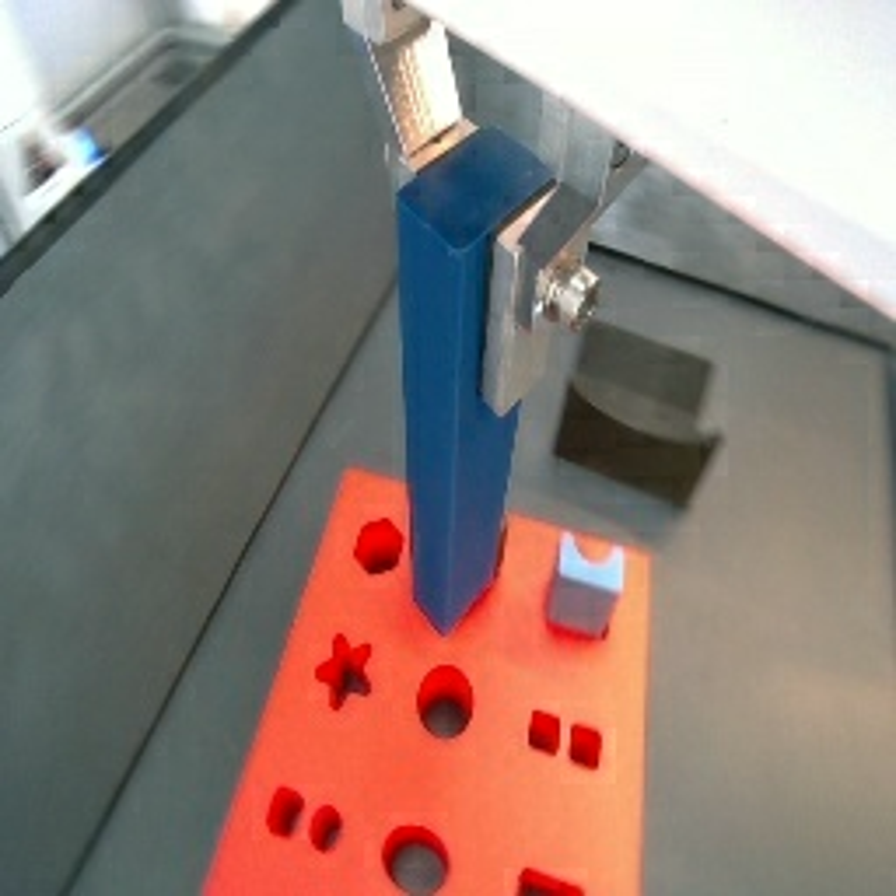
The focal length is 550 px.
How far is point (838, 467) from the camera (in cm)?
48.5
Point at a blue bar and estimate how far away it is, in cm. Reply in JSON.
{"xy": [449, 218], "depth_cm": 12.2}
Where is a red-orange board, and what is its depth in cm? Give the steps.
Location: (537, 789)
Endpoints: (275, 683), (646, 692)
Span in the image = √((646 − 275)² + (692 − 683)²) = 371 px
True span ≈ 23.6 cm
Depth = focal length × true span ÷ span in the image = 550 × 23.6 ÷ 371 = 35.0 cm
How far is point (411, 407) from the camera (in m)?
0.166
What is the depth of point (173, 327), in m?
0.423
